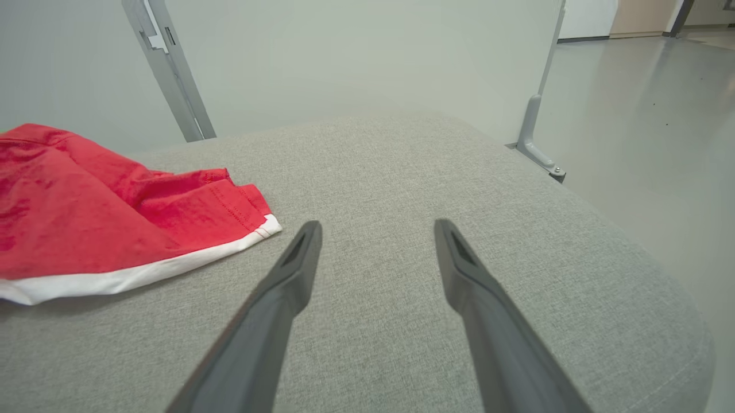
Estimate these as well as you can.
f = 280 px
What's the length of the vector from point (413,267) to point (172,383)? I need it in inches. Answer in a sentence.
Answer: Between point (413,267) and point (172,383), the distance is 6.7 inches.
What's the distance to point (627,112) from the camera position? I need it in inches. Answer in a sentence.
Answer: Measured from the camera, point (627,112) is 54.8 inches away.
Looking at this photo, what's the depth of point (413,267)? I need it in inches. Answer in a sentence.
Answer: From the lens, point (413,267) is about 8.6 inches away.
